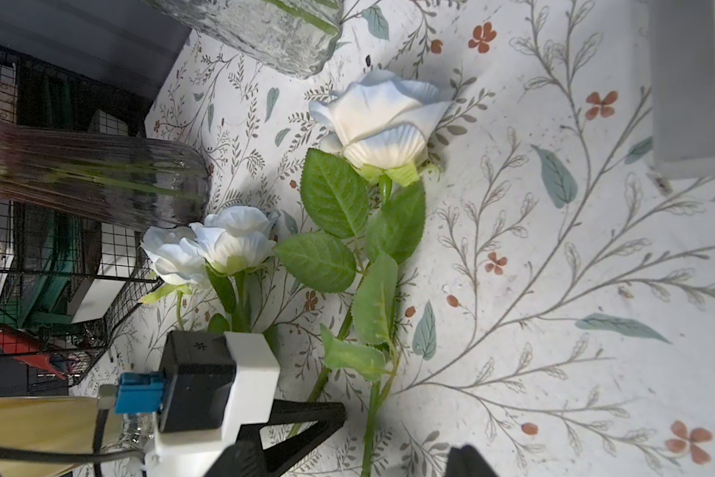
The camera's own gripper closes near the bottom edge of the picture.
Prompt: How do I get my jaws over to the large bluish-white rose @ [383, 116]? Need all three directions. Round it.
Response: That's 1 centimeter right, 5 centimeters up and 16 centimeters forward.

